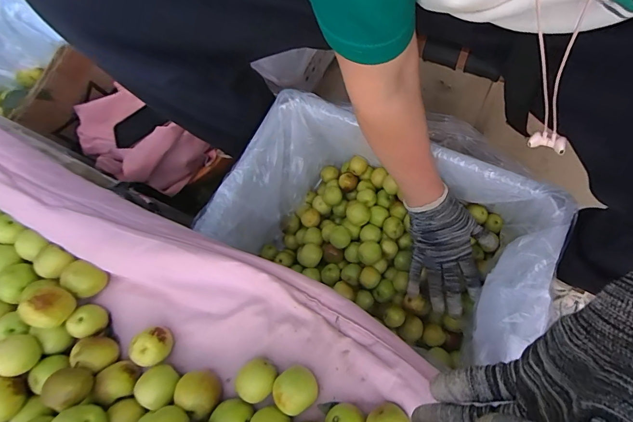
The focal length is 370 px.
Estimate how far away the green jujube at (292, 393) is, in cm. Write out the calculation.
Edges: (275, 404), (315, 376)
Real size ≈ 3.8 cm
Size in the image = √((315 - 275)² + (404 - 376)²) = 49 px
Distance = focal length · real size / size in the image = 370 · 3.8 / 49 = 28.7 cm
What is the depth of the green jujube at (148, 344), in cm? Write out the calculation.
Edges: (128, 347), (173, 347)
Real size ≈ 3.7 cm
Size in the image = 173 - 128 = 45 px
Distance = focal length · real size / size in the image = 370 · 3.7 / 45 = 30.4 cm
